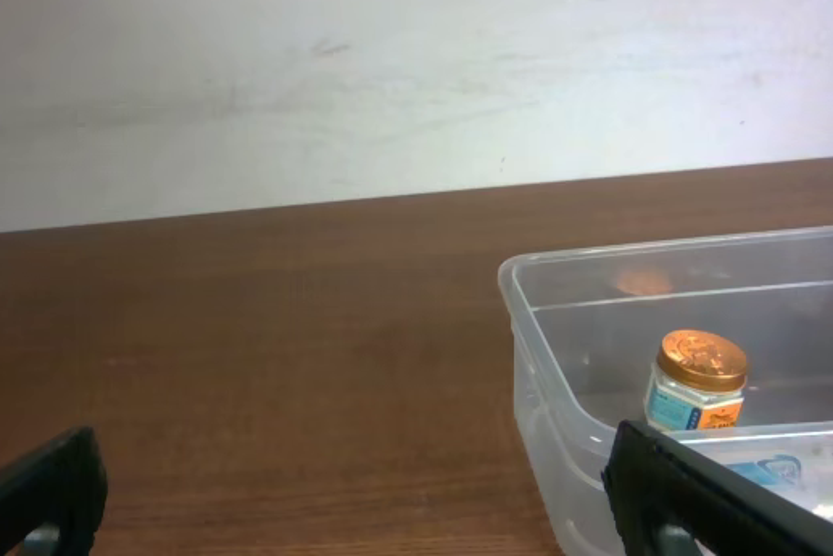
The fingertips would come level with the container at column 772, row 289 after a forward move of 7 in.
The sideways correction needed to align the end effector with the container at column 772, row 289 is 9 in right.
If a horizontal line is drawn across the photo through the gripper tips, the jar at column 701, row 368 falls above it.
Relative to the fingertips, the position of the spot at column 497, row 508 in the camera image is lower.
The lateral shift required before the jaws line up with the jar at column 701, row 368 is 7 in right.
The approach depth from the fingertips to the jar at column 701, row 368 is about 6 in.
